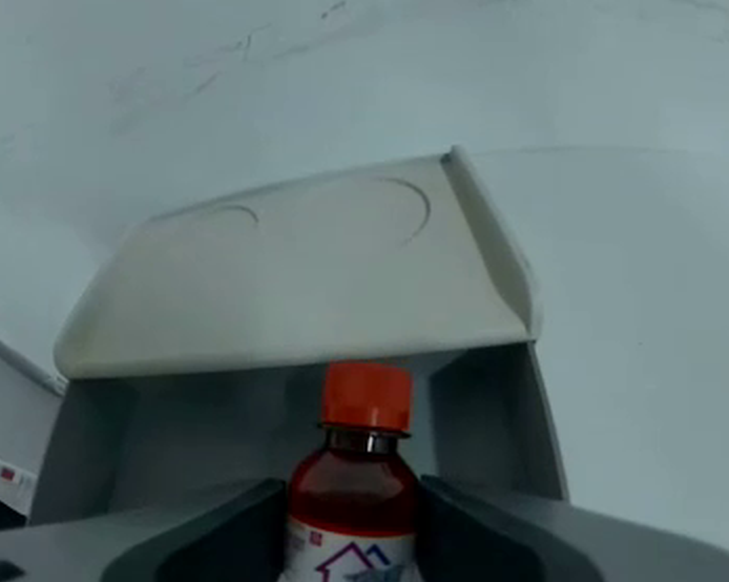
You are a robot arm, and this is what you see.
The camera is separated from the box at (309, 286) by 133 millimeters.
Relative to the camera, the surface at (240, 362) is deeper than the small bottle at (347, 570) by 42 millimeters.
From the lens, the surface at (578, 454) is about 131 millimeters away.
Between the surface at (309, 301) and the surface at (364, 179), the one lying at greater depth is the surface at (364, 179).
From where the picture was taken, the surface at (360, 492) is about 81 millimeters away.
The distance between the camera and the surface at (417, 459) comes out to 139 millimeters.
